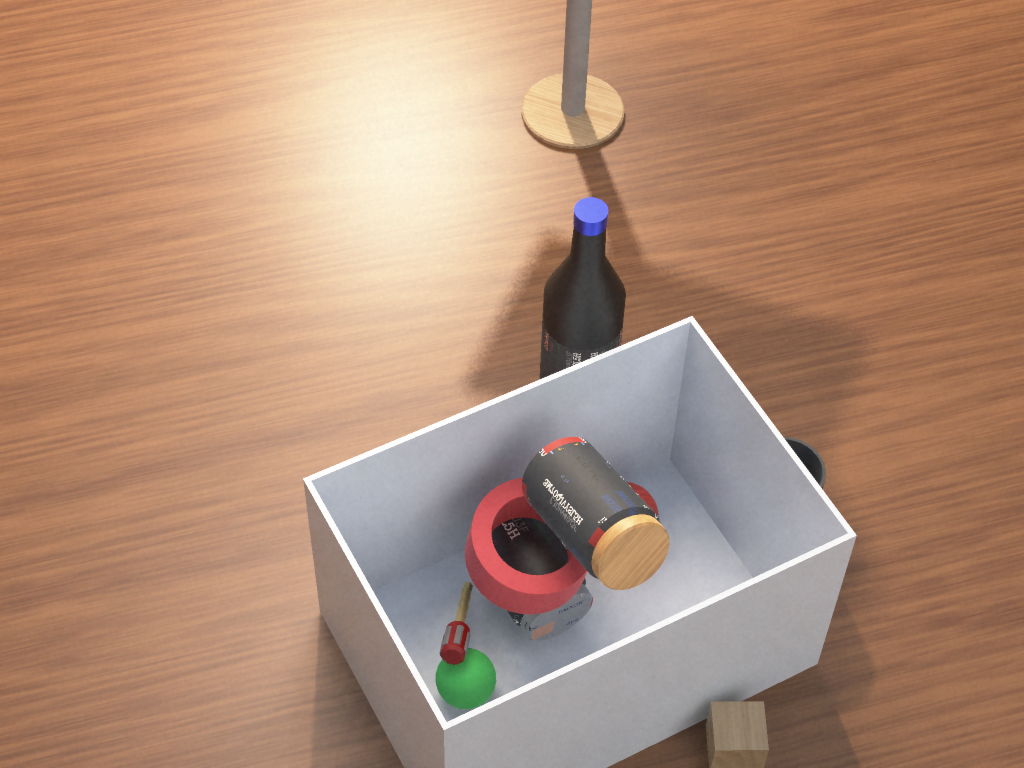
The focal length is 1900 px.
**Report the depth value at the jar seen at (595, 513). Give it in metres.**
1.56 m

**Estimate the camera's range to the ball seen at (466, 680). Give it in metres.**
1.66 m

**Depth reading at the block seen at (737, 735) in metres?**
1.64 m

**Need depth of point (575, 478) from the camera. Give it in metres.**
1.59 m

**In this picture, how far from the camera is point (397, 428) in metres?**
1.89 m

